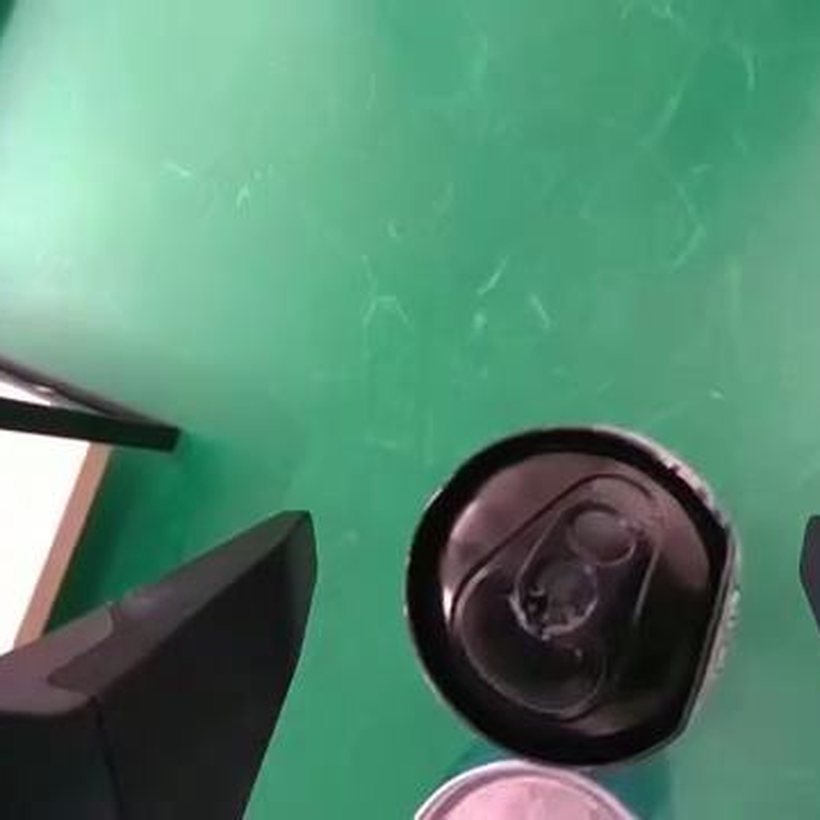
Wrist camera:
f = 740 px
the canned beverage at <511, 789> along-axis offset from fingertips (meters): 0.01
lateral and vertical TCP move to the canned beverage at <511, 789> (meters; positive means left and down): (0.01, 0.06)
